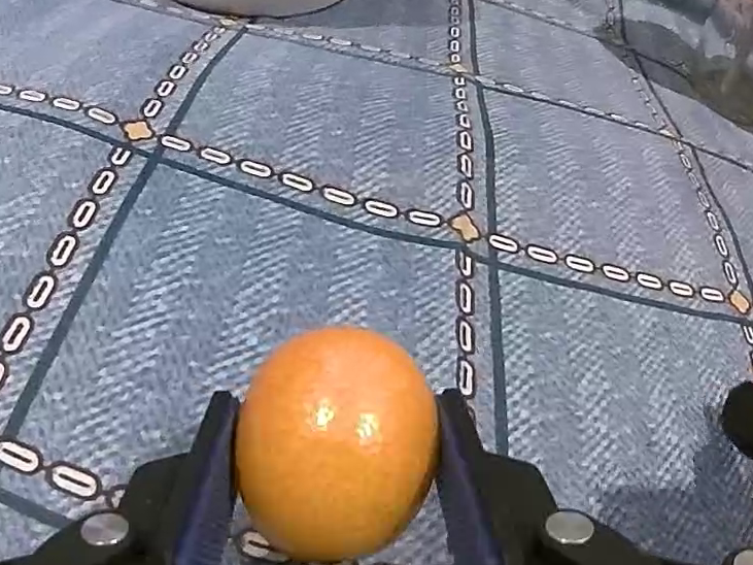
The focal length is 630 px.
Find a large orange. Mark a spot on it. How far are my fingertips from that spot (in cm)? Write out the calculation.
Where the fingertips would meet: at (334, 409), depth ≈ 13.1 cm
Large orange: at (334, 432), depth ≈ 9.9 cm
Forward = object depth - fingertip depth = 9.9 - 13.1 = -3.2 cm
Right of the fingertips ≈ 0.0 cm
Down from the fingertips ≈ -0.5 cm
Total distance = √(forward² + right² + down²) = √((-3.2)² + 0.0² + (-0.5)²) = 3.2 cm
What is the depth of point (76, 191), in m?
0.197
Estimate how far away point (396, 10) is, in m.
0.376
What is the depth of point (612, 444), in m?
0.173
